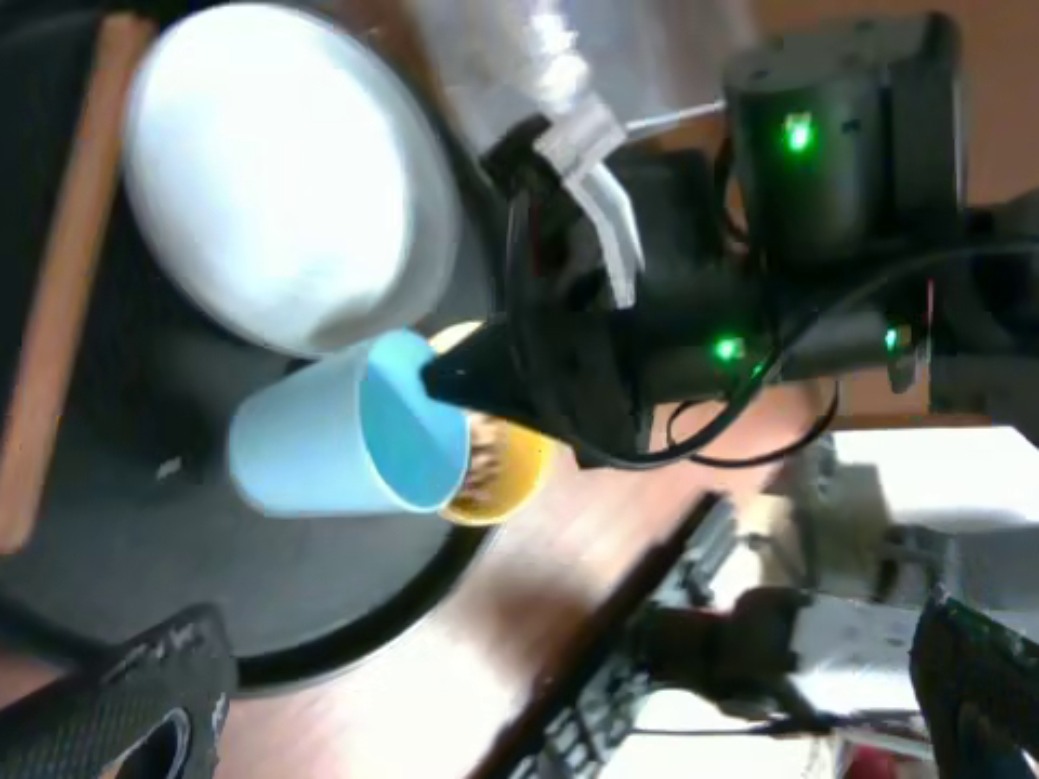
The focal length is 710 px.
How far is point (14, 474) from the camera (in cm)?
27.7
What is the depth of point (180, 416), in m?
0.332
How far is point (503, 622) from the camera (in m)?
0.482
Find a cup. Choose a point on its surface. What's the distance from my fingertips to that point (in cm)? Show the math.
Where the fingertips would meet: pixel (574, 638), depth ≈ 9.5 cm
Cup: pixel (351, 425), depth ≈ 27.3 cm
Ahead = object depth - fingertip depth = 27.3 - 9.5 = 17.8 cm
Right of the fingertips ≈ -8.8 cm
Down from the fingertips ≈ -2.0 cm
Total distance = √(ahead² + right² + down²) = √(17.8² + (-8.8)² + (-2.0)²) = 20.0 cm
